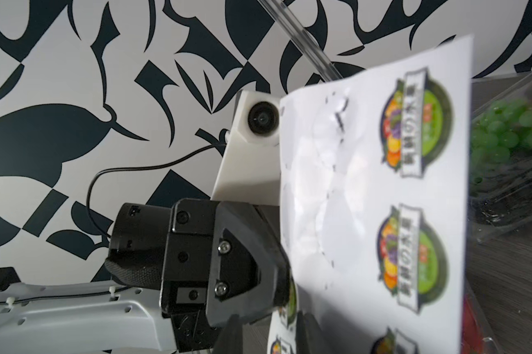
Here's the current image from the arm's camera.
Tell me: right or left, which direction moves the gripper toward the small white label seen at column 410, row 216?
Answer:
right
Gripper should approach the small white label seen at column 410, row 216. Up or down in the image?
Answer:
up
